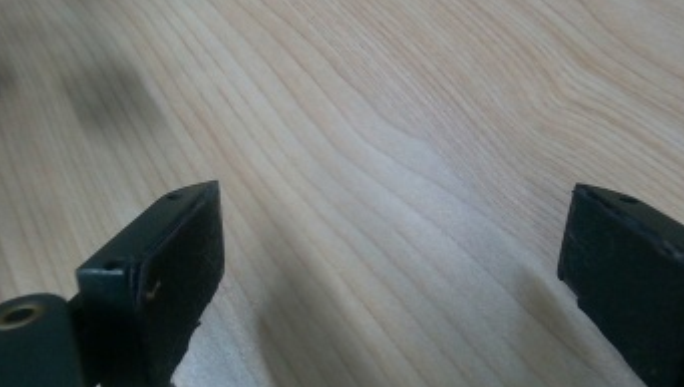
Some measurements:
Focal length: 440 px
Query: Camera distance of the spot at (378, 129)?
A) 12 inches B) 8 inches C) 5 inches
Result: C
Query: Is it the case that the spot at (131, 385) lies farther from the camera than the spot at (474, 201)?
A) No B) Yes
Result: A
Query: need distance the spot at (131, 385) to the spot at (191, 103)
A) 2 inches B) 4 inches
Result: B
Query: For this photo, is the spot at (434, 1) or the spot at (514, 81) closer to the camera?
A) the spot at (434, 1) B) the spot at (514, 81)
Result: B
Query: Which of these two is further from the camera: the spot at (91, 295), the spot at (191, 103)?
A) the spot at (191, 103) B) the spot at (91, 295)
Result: A
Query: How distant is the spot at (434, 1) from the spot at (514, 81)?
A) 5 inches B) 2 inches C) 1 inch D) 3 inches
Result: B
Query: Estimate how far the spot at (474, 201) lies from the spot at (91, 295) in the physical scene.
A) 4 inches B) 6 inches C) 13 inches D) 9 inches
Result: A
